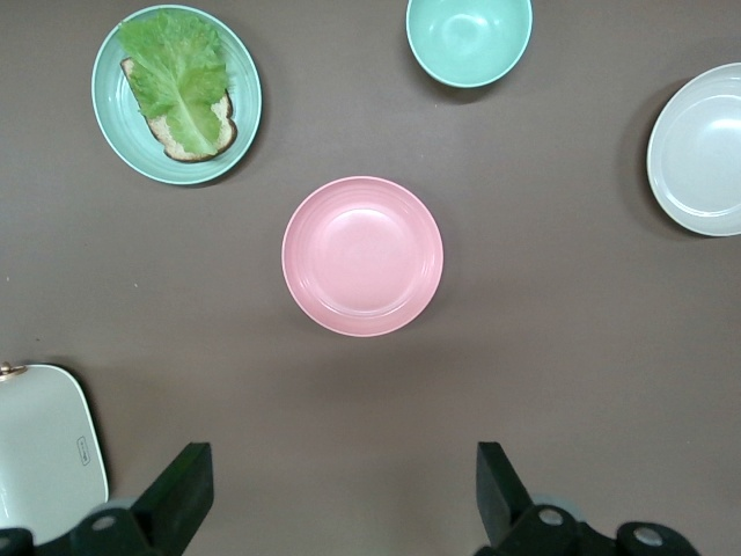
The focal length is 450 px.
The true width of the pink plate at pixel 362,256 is 199 millimeters.
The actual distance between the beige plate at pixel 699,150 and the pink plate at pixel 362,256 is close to 423 millimeters.
